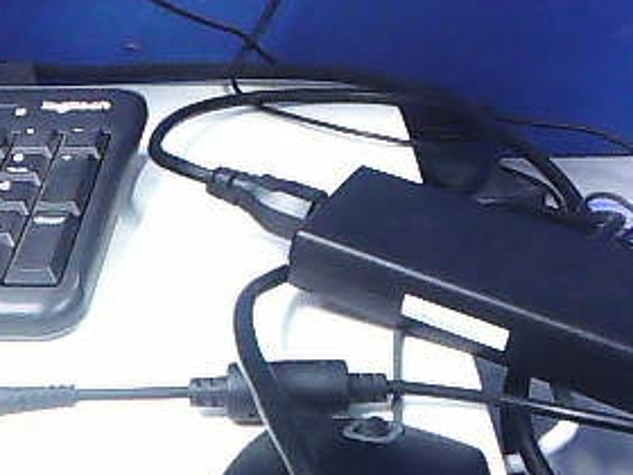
**Along the viewing direction, how far away is pixel (394, 408) in m? Tell me briefly.**
It's 0.302 m away.

**1 m: is pixel (480, 19) farther than that from the camera? Reply YES or NO.**
NO

**distance from pixel (536, 376) to pixel (480, 19) in m? Tell me briefly.**
Roughly 0.287 m.

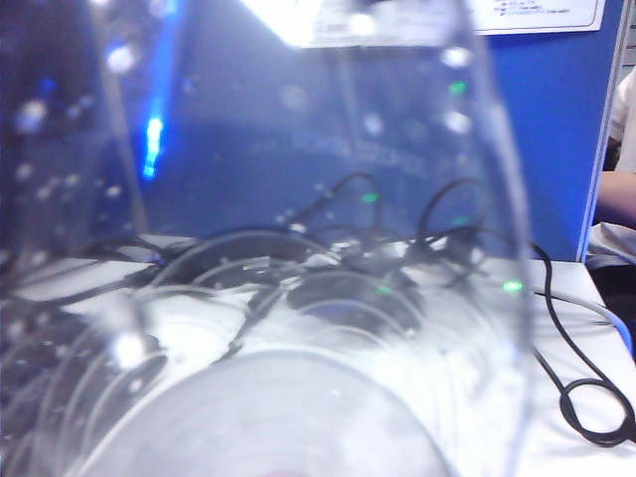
**Along the viewing direction, how far away is pixel (547, 195) in m? Tell me briefly.**
It's 0.412 m away.

**0.3 m: is pixel (580, 88) farther than that from the camera? Reply YES or NO.**
YES

**distance from pixel (529, 68) to pixel (607, 387) in m? Tell me briefly.**
Roughly 0.258 m.

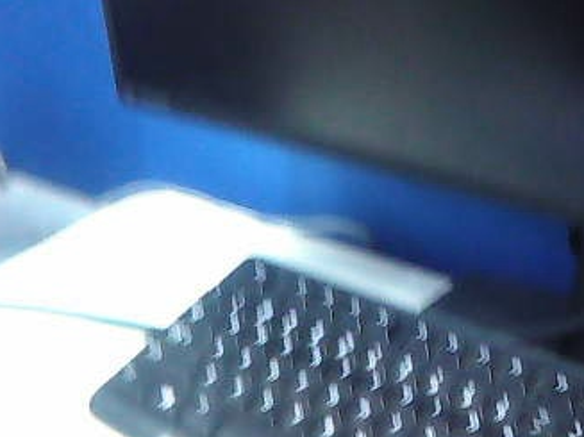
**Along the viewing direction, how far away is pixel (556, 22) in m? Tell me briefly.**
It's 0.328 m away.

**0.3 m: is pixel (208, 118) farther than that from the camera? Reply YES or NO.**
YES

**distance from pixel (536, 107) to pixel (109, 264) in m? Tell me briefly.**
Roughly 0.342 m.

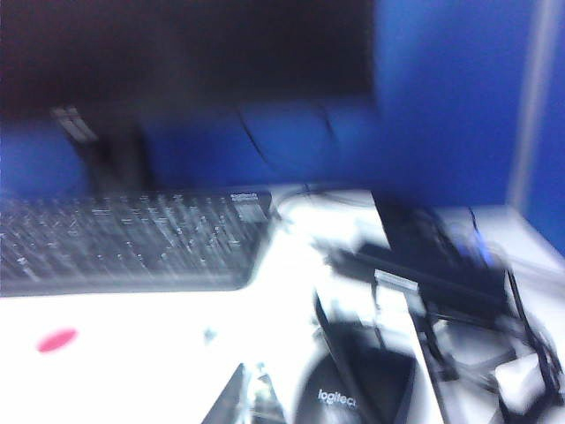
**Along the viewing direction, how far away is pixel (305, 89) in m? Tell me briefly.**
It's 0.384 m away.

**0.2 m: is pixel (50, 32) farther than that from the camera? Reply YES or NO.**
YES

**distance from pixel (158, 147) to pixel (365, 385) in m? Tell me briefly.**
Roughly 0.458 m.

